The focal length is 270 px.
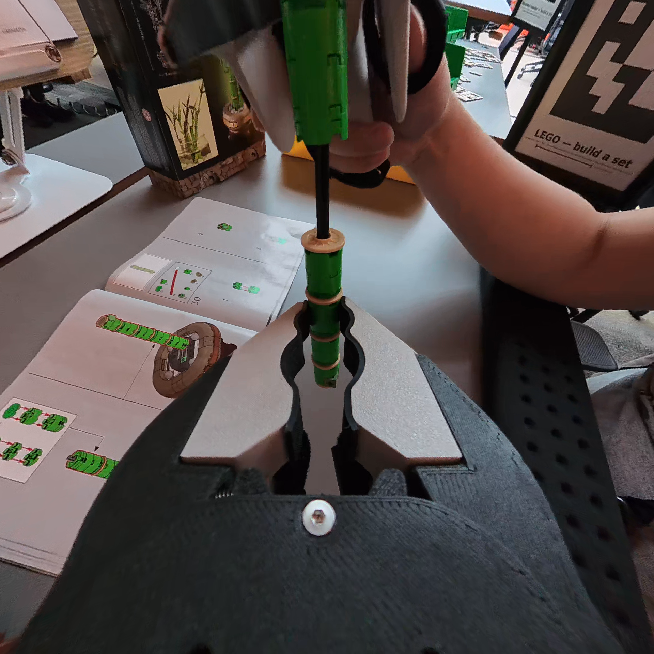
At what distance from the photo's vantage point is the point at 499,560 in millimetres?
45

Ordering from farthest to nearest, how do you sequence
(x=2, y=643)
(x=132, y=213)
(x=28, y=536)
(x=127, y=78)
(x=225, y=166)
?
1. (x=225, y=166)
2. (x=132, y=213)
3. (x=127, y=78)
4. (x=28, y=536)
5. (x=2, y=643)

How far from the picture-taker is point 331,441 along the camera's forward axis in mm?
225

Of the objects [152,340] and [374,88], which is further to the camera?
[152,340]

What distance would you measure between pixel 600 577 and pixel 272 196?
1.650 feet

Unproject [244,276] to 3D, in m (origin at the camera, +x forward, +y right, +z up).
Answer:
(0.315, -0.095, 0.058)

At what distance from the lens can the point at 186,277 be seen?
29.9cm

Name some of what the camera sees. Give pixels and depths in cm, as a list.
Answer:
- green bamboo stalk [323,279]: 11.4 cm
- loose green sleeve [316,71]: 6.9 cm
- framed sign [601,88]: 42.7 cm
- black axle [322,191]: 9.3 cm
- open instruction booklet [219,268]: 31.6 cm

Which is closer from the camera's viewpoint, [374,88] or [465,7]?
[374,88]

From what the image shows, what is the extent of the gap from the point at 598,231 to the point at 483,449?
337mm

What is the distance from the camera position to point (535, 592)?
4.2 cm

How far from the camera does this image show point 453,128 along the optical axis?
227mm

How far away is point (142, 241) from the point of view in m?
0.33

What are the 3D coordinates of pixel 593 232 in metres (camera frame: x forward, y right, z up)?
(0.274, 0.265, 0.094)

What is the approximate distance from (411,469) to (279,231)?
357 mm

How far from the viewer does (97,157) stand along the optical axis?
1.362 feet

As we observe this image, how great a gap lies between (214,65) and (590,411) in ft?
1.81

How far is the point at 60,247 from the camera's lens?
30.5cm
